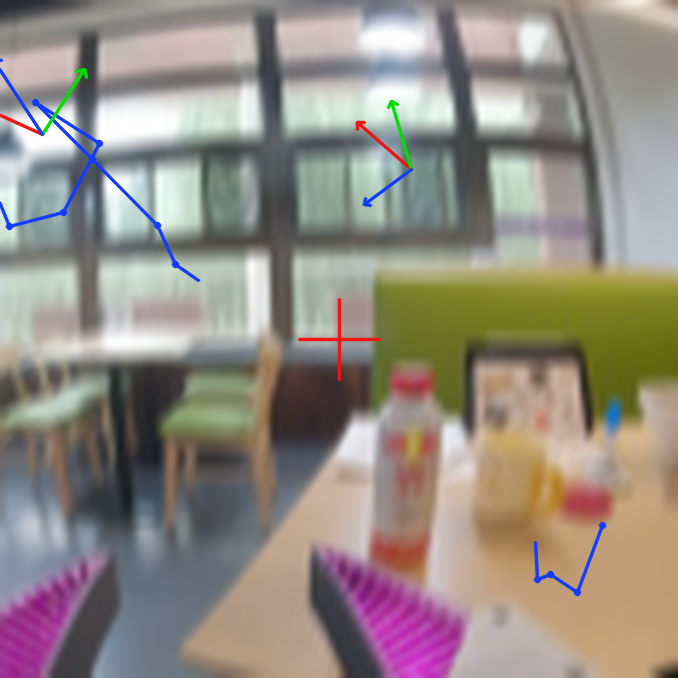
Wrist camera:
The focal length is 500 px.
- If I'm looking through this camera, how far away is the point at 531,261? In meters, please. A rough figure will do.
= 3.2
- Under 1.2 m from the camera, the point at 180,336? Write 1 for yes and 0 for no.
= 0
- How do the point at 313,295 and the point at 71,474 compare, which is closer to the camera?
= point at 71,474
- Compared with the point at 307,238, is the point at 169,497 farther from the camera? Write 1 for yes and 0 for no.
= 0
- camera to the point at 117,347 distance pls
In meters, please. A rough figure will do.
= 2.2
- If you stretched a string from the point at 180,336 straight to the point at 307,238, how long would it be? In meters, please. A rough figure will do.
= 1.1
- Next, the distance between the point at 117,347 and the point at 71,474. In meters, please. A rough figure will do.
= 0.9
